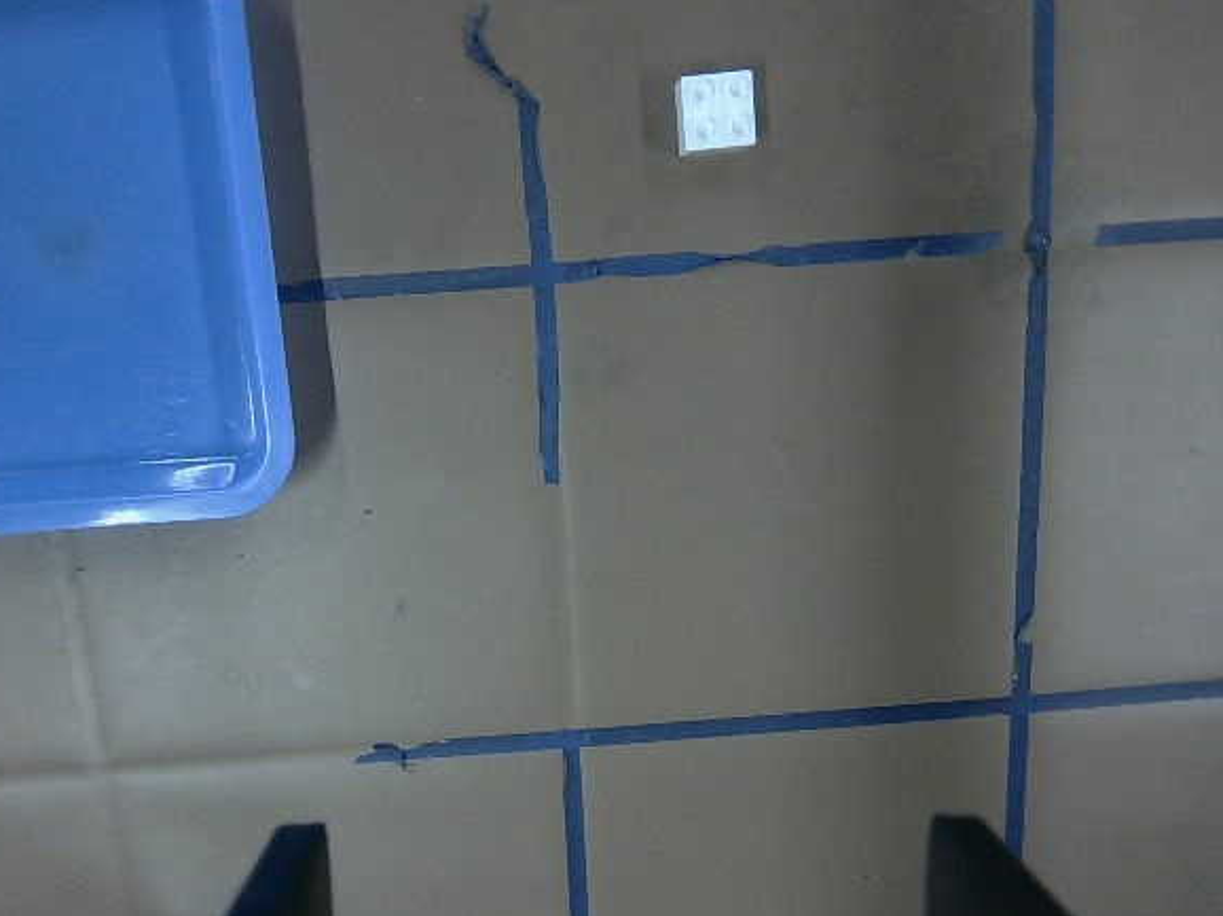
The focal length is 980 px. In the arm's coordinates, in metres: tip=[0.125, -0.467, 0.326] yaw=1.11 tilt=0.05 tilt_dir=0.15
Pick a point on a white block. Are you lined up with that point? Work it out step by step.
White block: at (718, 115)
Spot straight below the gripper: (557, 503)
Offset right in the picture ≈ 0.073 m
Offset up in the picture ≈ 0.177 m
Picture right, in the arm's axes = (cos(yaw), sin(yaw)) = (cos(1.11), sin(1.11)) = (0.445, 0.896)
Picture up, in the arm's axes = (-sin(yaw), cos(yaw)) = (-0.896, 0.445)
Move = offset right · picture right + offset up · picture up = 0.073 · (0.445, 0.896) + 0.177 · (-0.896, 0.445) = (-0.126, 0.144) m
New position = tip + move = (0.125, -0.467) + (-0.126, 0.144) = (-0.001, -0.323) m
Length of the move = √((-0.126)² + 0.144²) = 0.191 m
Lined up (within 0.02 m)? 0.191 ≥ 0.02, so no
